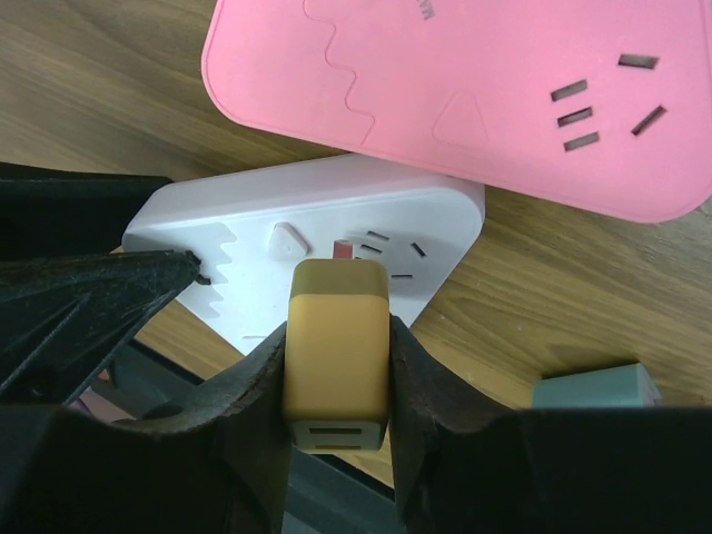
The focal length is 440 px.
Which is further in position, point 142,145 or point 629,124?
point 142,145

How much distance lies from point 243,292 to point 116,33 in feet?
0.413

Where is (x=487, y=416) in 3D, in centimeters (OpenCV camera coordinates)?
(2.0, 2.3, 6.8)

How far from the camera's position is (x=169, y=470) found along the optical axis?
0.051 m

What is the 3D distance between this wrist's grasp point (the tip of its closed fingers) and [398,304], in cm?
3.5

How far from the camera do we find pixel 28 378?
0.515 ft

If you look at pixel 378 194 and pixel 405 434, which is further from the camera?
pixel 378 194

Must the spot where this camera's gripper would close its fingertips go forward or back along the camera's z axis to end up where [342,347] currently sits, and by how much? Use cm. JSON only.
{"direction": "back", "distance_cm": 4.0}

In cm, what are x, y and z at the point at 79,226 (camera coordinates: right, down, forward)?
(-11.8, -1.9, 18.5)

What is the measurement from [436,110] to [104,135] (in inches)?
7.60

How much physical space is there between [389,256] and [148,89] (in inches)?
5.52

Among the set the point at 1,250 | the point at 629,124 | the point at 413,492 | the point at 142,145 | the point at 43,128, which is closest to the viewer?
the point at 413,492

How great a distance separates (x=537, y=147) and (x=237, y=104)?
91mm

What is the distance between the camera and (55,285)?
0.142 metres

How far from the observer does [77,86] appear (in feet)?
0.718

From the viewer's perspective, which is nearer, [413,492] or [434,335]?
[413,492]

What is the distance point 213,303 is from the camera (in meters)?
0.196

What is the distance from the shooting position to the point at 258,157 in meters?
0.195

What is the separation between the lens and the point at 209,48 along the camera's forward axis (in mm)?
133

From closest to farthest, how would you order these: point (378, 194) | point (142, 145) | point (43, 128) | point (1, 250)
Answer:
point (378, 194), point (1, 250), point (142, 145), point (43, 128)

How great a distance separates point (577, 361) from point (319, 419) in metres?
0.129

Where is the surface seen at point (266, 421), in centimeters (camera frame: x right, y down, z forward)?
(-1.9, 3.2, 9.3)

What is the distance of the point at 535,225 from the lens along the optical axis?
157mm

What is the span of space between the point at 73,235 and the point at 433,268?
0.499 feet

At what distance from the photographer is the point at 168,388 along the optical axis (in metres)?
0.381

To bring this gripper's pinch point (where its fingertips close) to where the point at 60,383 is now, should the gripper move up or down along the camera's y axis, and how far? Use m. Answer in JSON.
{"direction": "down", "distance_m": 0.024}

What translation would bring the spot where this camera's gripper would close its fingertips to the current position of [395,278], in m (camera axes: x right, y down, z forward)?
(0.019, -0.016, 0.014)
